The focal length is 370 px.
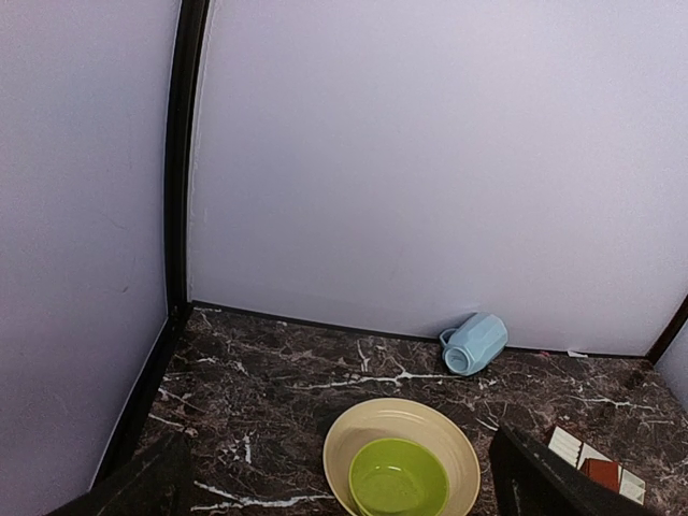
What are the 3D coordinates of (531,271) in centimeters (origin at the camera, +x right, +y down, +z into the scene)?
(35.6, 2.2, 60.2)

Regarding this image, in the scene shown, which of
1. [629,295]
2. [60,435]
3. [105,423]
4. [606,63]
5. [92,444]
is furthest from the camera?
[629,295]

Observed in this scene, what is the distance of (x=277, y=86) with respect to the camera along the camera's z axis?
45.7cm

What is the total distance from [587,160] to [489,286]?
283 mm

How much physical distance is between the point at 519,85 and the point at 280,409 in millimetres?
563

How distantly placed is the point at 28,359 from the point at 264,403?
30.3 cm

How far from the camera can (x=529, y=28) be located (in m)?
0.41

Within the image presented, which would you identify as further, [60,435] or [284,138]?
[284,138]

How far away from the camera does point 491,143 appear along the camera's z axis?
49.4 centimetres

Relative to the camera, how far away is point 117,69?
0.927ft

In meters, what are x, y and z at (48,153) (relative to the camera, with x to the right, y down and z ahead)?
(-0.222, -0.083, 0.218)

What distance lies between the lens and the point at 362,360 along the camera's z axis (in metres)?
0.56

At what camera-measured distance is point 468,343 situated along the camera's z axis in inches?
21.40

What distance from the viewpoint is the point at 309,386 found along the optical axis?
19.60 inches

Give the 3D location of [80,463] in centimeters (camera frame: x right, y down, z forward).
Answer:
(-28.5, 22.9, 29.9)

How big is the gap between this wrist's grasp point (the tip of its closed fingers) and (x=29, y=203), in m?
0.28

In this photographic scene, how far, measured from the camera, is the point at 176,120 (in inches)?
17.55

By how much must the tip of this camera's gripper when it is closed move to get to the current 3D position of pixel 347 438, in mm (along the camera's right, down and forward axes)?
(14, 166, 325)

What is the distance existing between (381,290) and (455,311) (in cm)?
14.8

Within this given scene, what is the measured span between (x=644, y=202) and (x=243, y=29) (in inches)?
29.84

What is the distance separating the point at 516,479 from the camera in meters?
0.07

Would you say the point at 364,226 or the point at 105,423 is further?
the point at 364,226

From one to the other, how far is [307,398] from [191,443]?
17.0 cm

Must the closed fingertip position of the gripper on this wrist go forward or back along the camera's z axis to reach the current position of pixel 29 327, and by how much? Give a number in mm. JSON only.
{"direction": "forward", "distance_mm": 131}

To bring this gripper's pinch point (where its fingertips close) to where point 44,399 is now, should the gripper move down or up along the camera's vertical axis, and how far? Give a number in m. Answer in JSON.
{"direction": "down", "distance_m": 0.072}

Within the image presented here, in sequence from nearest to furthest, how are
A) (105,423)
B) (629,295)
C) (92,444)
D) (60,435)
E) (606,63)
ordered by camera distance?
(60,435)
(92,444)
(105,423)
(606,63)
(629,295)
